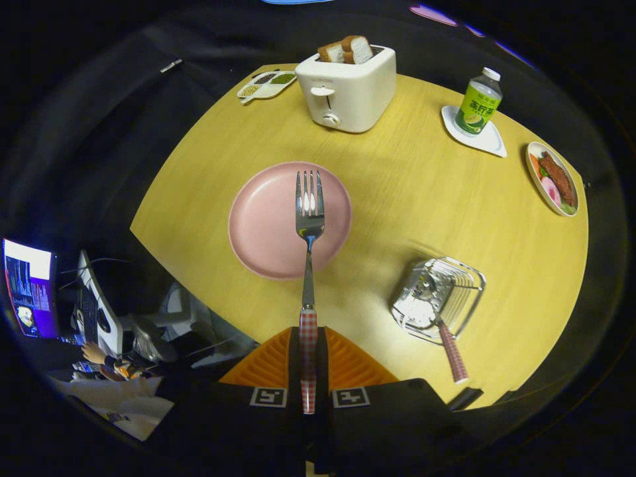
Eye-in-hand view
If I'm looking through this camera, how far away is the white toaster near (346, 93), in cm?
24.8 cm

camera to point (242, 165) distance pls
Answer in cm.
39.8 cm

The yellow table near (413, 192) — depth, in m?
0.317 m

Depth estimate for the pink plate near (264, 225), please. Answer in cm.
34.6 cm

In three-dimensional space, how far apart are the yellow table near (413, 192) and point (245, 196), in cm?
27.6 cm

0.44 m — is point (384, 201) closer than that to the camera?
yes

